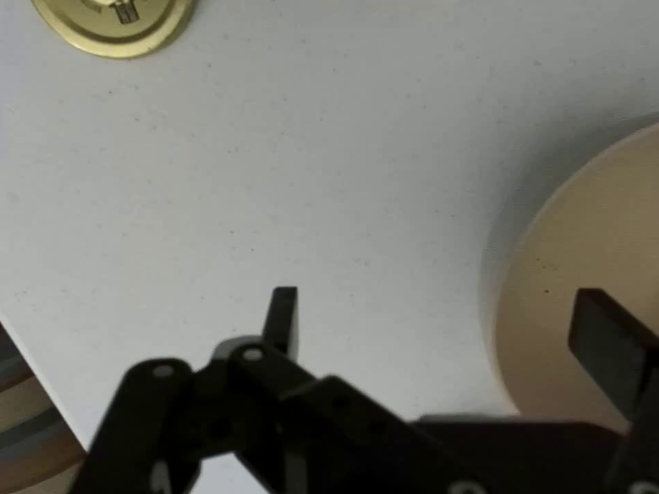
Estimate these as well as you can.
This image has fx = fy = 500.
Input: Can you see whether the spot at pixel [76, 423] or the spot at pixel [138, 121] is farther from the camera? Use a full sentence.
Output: Between the spot at pixel [76, 423] and the spot at pixel [138, 121], the more distant from the lens is the spot at pixel [76, 423].
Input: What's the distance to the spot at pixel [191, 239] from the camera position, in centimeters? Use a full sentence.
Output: In camera coordinates, the spot at pixel [191, 239] has a depth of 24.8 centimetres.
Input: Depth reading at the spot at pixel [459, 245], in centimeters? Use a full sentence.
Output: The scene depth at the spot at pixel [459, 245] is 25.5 centimetres.
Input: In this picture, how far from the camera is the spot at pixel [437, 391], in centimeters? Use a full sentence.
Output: From the viewpoint of this photo, the spot at pixel [437, 391] is 28.4 centimetres away.
